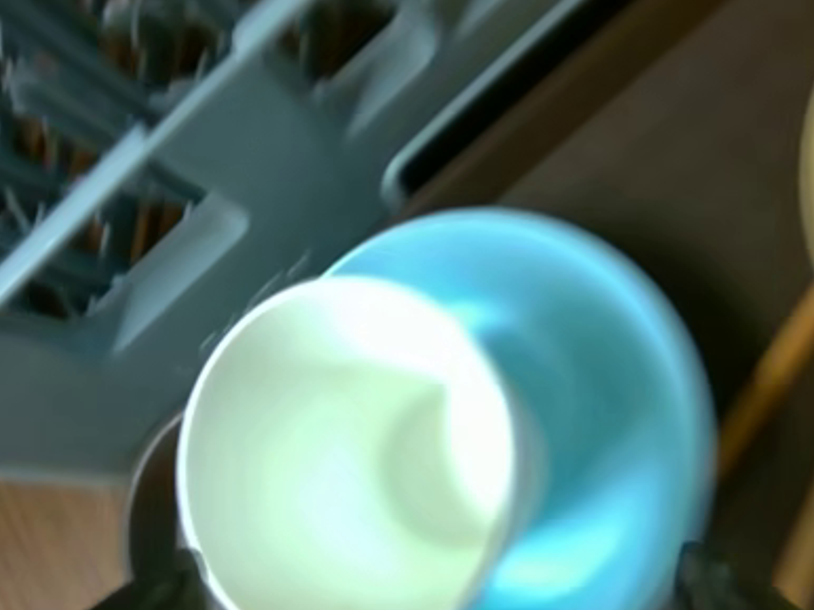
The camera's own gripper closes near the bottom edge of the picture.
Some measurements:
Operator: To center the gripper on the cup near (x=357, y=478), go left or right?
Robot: left
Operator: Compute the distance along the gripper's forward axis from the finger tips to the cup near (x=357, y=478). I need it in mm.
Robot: 71
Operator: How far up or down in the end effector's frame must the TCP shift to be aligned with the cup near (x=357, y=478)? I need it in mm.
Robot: down 28
